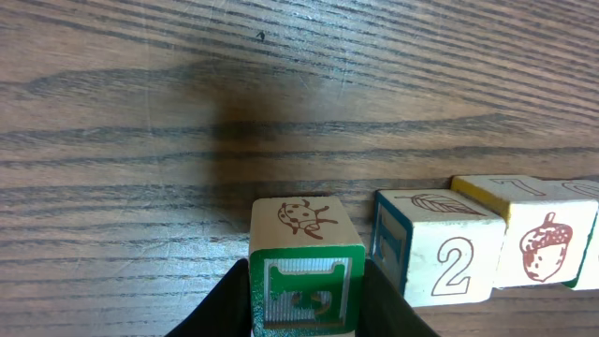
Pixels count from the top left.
Query: Does the pale block at (437, 233) lie to the left of the gripper? Return JSON.
Result: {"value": false}
Query: Is the straight-line separation between the ladybird block at (306, 246) and the gripper's fingertips more than 1 cm? Return JSON.
Result: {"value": true}
Query: To move away from the pale block at (437, 233), should the gripper go up or down in the image? Return JSON.
Result: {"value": "down"}
